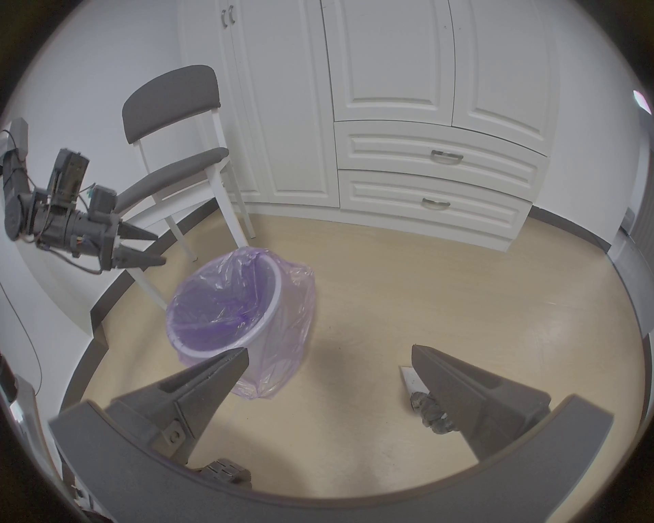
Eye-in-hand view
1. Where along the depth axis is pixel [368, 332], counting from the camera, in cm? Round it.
About 45 centimetres from the camera.
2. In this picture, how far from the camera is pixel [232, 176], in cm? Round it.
62 centimetres or so.
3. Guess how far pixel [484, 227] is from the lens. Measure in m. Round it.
Maybe 0.56 metres.
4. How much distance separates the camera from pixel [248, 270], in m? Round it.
0.34 metres.
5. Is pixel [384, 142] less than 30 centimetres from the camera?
No
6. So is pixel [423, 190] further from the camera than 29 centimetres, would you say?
Yes
